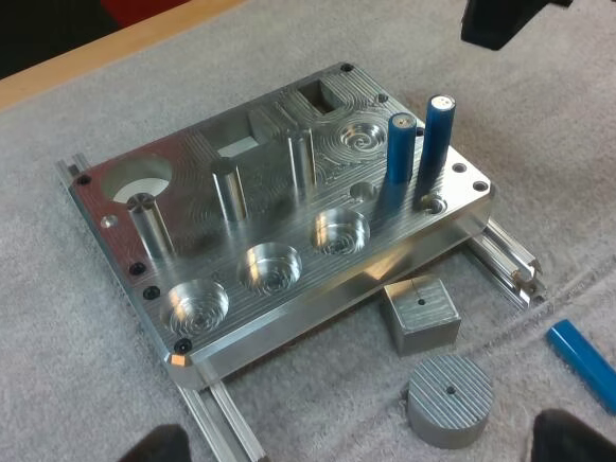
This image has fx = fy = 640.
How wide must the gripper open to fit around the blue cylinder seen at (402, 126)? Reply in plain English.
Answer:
The blue cylinder seen at (402, 126) is approximately 0.7 in in width.
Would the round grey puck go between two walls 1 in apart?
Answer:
nope
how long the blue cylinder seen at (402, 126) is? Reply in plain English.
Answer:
At full length, the blue cylinder seen at (402, 126) measures close to 1.9 in.
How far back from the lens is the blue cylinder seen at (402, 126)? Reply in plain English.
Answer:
The blue cylinder seen at (402, 126) lies at roughly 16.2 in from the camera.
